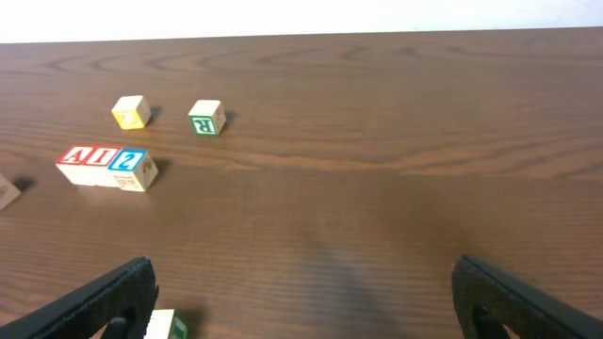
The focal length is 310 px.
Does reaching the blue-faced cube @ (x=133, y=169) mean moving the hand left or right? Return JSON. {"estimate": "left"}
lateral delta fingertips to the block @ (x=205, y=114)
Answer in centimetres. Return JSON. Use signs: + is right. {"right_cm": -10.6}
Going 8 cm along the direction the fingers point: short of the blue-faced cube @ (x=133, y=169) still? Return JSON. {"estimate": true}
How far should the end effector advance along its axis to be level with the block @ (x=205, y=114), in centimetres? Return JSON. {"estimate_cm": 26.6}
